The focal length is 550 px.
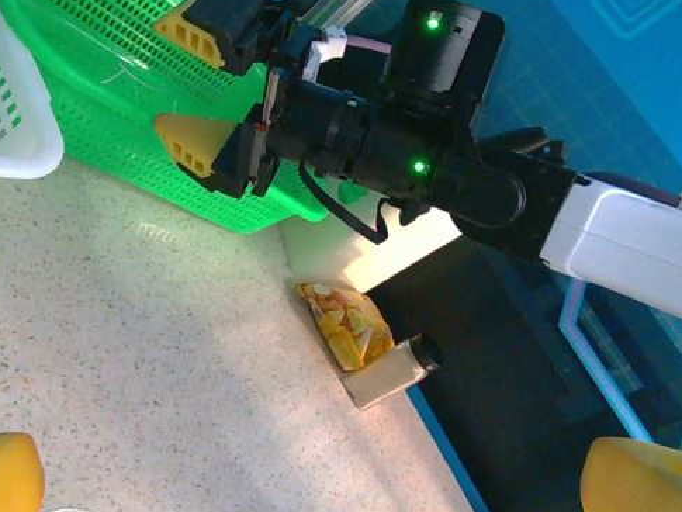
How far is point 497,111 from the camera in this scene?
2.391 feet

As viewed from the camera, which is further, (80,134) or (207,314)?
(207,314)

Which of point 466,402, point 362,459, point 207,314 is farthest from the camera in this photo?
point 466,402

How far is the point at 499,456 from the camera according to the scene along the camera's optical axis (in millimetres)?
736

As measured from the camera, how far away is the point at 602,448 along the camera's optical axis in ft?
0.301

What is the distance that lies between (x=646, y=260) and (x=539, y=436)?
474mm

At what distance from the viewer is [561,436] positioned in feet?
2.297

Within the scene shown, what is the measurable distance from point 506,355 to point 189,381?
447mm

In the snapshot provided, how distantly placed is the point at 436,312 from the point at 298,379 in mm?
280

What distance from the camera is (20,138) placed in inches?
12.36

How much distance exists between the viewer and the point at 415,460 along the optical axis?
0.651m

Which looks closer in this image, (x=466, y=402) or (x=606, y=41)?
(x=606, y=41)

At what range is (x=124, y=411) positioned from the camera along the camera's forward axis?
14.82 inches

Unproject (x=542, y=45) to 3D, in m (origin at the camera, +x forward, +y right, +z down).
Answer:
(0.699, 0.249, -0.261)

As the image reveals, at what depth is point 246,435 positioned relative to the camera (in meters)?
0.457

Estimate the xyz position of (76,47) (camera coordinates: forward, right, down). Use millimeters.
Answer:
(545, -272, -215)

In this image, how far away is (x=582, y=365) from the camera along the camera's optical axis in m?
0.687

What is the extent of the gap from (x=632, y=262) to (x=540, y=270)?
408 millimetres

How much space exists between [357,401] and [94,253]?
0.327m

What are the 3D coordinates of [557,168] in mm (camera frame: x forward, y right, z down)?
(312, 119, -48)

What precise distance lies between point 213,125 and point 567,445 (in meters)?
0.583

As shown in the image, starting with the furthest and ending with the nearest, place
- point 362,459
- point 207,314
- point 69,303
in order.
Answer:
point 362,459, point 207,314, point 69,303

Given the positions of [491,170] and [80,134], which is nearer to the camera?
[491,170]
